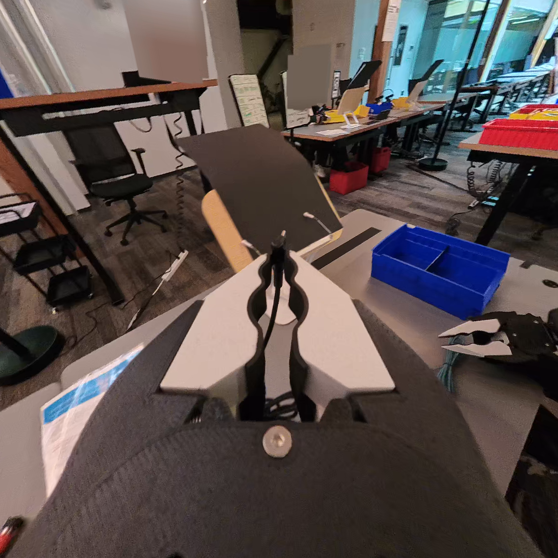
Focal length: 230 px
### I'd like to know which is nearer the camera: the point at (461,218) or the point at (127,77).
The point at (127,77).

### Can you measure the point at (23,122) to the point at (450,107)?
4.21 meters.

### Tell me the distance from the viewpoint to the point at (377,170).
3.44 meters.

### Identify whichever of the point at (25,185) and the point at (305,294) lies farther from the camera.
The point at (25,185).

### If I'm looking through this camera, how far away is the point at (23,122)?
1.05 meters.

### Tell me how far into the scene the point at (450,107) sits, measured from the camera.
3.04 meters.

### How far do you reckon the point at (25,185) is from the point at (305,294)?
2.79 meters.

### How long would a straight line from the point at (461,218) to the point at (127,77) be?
2.88 meters.

